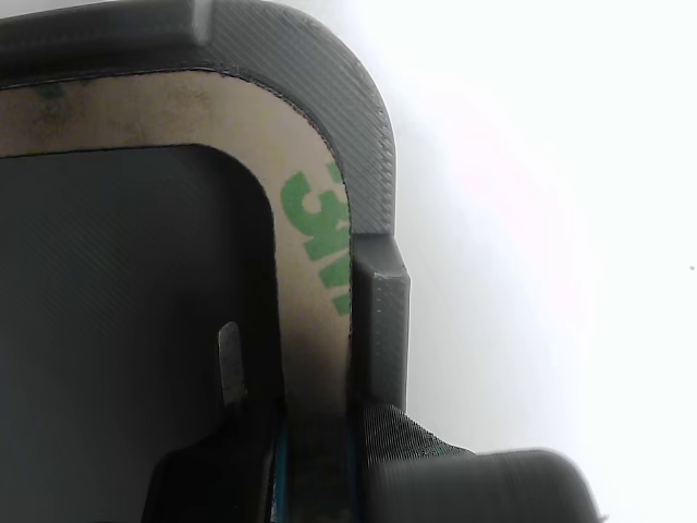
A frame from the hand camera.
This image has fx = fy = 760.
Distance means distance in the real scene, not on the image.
Input: How far are the point at x=664, y=400 and the point at x=472, y=283 from each other? Use a full sentence.
Output: In the real scene, the point at x=664, y=400 and the point at x=472, y=283 are separated by 79 mm, point to point.
Input: camera to the point at x=347, y=101 distance pls
Use a full sentence.
Output: The depth of the point at x=347, y=101 is 129 mm.
Input: distance the point at x=528, y=324 and the point at x=590, y=314
Use a full sentence.
Output: Measured point to point, the point at x=528, y=324 and the point at x=590, y=314 are 19 mm apart.
Input: Give me the depth of the point at x=590, y=314. Use a full sentence.
Output: The point at x=590, y=314 sits 204 mm from the camera.
Input: what is distance of the point at x=456, y=380 to the camera
Use a full sentence.
Output: Judging by eye, the point at x=456, y=380 is 208 mm from the camera.
